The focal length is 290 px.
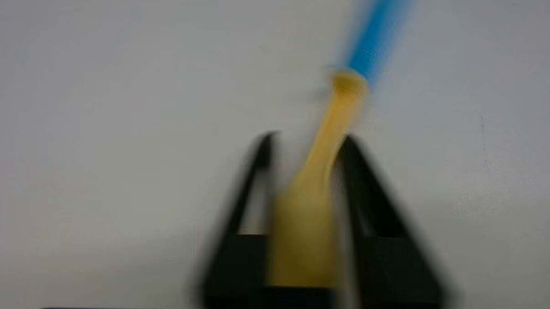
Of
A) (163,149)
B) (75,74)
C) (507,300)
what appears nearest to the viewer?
(507,300)

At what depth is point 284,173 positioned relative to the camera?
0.162 metres

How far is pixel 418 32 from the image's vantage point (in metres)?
0.186

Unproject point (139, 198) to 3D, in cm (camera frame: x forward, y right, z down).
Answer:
(17.2, -7.9, 2.6)

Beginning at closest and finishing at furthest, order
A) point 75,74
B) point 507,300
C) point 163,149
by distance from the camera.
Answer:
point 507,300, point 163,149, point 75,74

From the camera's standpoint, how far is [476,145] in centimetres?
16.1

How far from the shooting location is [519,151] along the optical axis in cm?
15.7

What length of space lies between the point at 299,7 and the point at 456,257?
0.179 meters

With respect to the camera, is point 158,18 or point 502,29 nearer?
point 502,29

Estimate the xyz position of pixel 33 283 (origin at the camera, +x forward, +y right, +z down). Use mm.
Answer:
(163, -134, 72)

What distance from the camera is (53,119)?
19.5 centimetres

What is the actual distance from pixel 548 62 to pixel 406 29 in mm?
82

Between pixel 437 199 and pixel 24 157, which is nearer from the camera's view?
pixel 437 199

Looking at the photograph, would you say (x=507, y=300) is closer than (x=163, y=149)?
Yes

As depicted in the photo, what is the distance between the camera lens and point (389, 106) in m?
0.173

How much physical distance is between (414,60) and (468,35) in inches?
1.50

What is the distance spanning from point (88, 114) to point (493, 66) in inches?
10.06

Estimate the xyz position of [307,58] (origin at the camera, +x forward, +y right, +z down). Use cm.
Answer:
(18.9, 2.1, -6.2)

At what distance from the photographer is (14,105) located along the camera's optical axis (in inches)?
7.93

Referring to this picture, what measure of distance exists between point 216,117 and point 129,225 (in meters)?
0.081

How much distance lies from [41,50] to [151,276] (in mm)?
184

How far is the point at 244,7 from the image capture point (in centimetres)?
20.6

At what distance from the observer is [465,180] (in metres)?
0.156
